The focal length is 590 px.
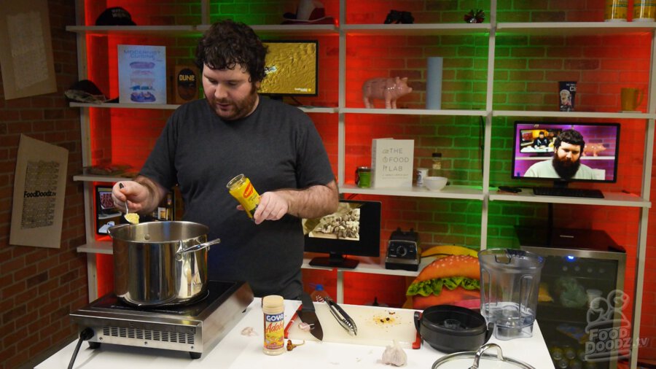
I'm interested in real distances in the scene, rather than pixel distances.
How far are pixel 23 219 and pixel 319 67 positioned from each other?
6.49 feet

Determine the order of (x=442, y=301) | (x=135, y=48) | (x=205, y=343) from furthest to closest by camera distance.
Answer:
(x=135, y=48) > (x=442, y=301) > (x=205, y=343)

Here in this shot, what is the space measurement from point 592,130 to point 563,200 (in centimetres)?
50

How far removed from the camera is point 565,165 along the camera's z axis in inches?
133

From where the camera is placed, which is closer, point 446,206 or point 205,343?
point 205,343

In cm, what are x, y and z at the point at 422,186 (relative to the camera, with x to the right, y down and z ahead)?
(57, 1, 354)

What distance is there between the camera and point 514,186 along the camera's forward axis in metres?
3.65

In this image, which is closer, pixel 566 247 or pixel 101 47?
pixel 566 247

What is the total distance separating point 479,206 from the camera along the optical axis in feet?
12.3

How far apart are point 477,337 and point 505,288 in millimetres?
276

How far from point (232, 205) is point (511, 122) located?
7.42 ft

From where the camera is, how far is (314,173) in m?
2.05

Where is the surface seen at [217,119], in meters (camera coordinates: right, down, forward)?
(-0.39, -0.23, 2.08)

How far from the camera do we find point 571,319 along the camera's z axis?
3318mm

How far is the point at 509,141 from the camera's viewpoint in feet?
12.1

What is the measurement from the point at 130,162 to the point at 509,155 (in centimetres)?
256

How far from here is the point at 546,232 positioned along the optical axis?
3.54 metres

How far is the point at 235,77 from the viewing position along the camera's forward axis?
193 cm

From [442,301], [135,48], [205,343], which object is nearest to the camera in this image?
[205,343]

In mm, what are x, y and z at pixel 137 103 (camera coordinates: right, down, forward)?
(-1174, -501, 3609)

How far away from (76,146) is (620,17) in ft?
10.7

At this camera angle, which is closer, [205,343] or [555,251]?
[205,343]

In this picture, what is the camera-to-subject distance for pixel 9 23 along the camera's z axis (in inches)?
124
